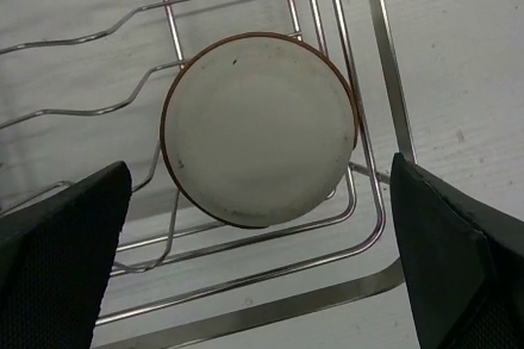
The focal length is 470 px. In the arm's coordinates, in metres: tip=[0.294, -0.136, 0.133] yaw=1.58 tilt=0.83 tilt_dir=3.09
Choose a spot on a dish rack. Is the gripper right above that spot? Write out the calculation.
Dish rack: pixel (0, 174)
Where the gripper would land: (258, 188)
Error right in the picture ≈ -0.141 m
Error up in the picture ≈ -0.011 m (measured parallel to the ground, though from here the point appears above the landing spot)
Picture right, in the arm's axes = (cos(yaw), sin(yaw)) = (cos(1.58), sin(1.58)) = (-0.009, 1.000)
Picture up, in the arm's axes = (-sin(yaw), cos(yaw)) = (-1.000, -0.009)
Move = error right * picture right + error up * picture up = -0.141 * (-0.009, 1.000) + (-0.011) * (-1.000, -0.009) = (0.012, -0.141) m
Target = tip + move = (0.294, -0.136) + (0.012, -0.141) = (0.306, -0.277) m
Length of the move = sqrt(0.012^2 + (-0.141)^2) = 0.142 m
Lined up (within 0.02 m)? 0.142 >= 0.02, so no
